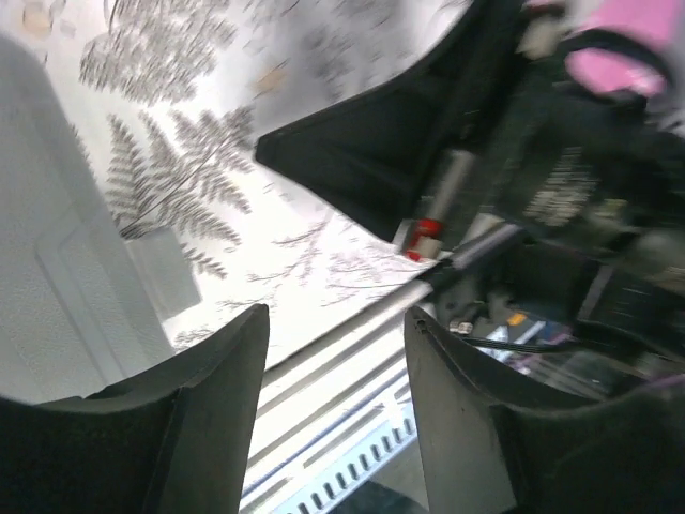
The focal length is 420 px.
[request] What is the depth value of the spot at column 306, row 406 (centimetres)?
[reply] Approximately 28 centimeters.
[request] Distance of the spot at column 404, row 432 from the lens (centimetres)?
[reply] Approximately 34 centimeters.
[request] please estimate depth for the spot at column 508, row 92
[centimetres]
[reply] Approximately 14 centimeters.
[request] Give the depth of the spot at column 519, row 492 relative to the camera. [centimetres]
[reply] Approximately 6 centimeters.
[request] Is the spot at column 639, row 220 farther from the camera than the spot at column 224, row 485? (Y/N)
[reply] Y.
[request] the depth at the spot at column 269, row 444 (centimetres)?
[reply] Approximately 27 centimeters.
